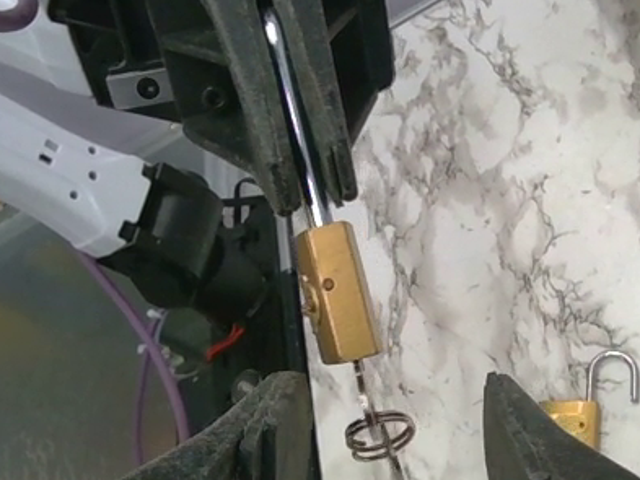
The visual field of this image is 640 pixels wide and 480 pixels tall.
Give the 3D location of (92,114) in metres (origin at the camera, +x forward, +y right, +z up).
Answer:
(0.827, -0.245, 0.135)

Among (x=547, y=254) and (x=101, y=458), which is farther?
(x=101, y=458)

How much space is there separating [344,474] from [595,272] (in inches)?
8.67

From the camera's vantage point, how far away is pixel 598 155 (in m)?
0.490

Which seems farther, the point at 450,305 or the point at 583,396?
the point at 450,305

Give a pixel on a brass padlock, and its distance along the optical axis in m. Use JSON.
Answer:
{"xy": [334, 290], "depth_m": 0.131}

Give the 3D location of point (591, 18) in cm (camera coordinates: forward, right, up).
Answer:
(55.6, 21.8, 17.8)

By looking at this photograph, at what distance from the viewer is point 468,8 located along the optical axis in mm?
648

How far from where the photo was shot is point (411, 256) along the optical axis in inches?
21.47

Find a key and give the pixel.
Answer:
(380,433)

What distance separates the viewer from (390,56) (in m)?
0.204

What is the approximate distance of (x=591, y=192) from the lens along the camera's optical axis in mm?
478

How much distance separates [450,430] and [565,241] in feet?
0.497

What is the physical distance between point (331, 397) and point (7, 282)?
0.508 metres

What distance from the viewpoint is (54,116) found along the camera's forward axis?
0.821 metres

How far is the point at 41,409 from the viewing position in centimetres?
71.7

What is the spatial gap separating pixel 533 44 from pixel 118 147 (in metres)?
0.498

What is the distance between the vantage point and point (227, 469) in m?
0.095

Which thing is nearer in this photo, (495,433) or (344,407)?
(495,433)
